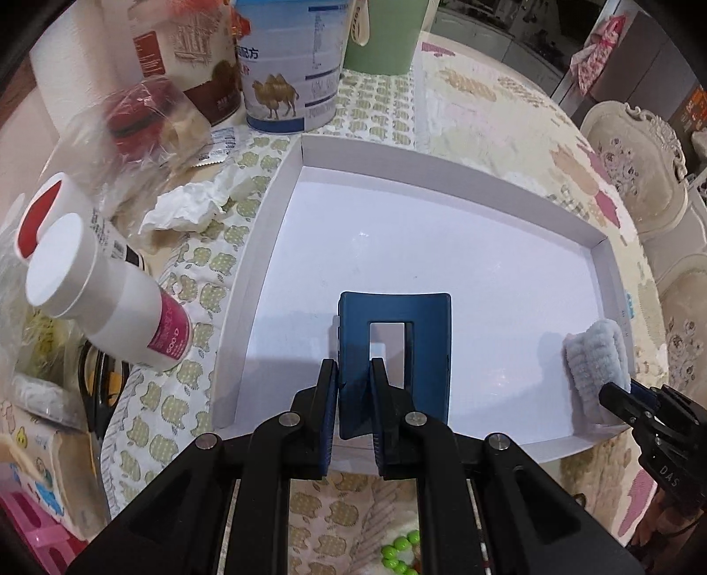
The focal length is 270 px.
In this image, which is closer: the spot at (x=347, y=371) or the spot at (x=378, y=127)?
Should be the spot at (x=347, y=371).

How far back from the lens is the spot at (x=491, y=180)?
The camera is 19.3 cm from the spot at (x=491, y=180).

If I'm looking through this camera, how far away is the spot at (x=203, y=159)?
Somewhere near 20.1 cm.

